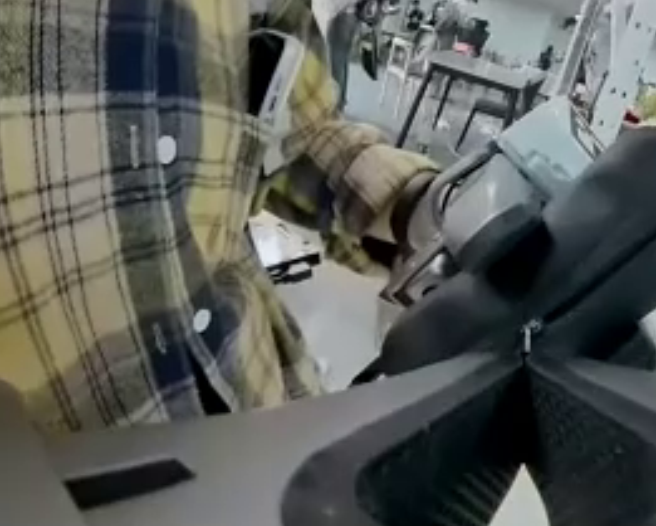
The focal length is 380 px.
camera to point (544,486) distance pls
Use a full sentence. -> The photo places point (544,486) at a depth of 9.5 centimetres.
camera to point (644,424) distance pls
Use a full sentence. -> The photo places point (644,424) at a depth of 5.6 centimetres.
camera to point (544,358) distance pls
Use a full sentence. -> The photo places point (544,358) at a depth of 9.2 centimetres.
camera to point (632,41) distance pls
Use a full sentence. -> The photo places point (632,41) at a depth of 37.9 centimetres.
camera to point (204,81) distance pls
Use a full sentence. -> The photo places point (204,81) at a depth of 19.5 centimetres.
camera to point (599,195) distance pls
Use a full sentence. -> The photo places point (599,195) at a depth of 9.1 centimetres.
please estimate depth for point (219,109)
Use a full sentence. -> From the look of it, point (219,109) is 21.1 centimetres from the camera.
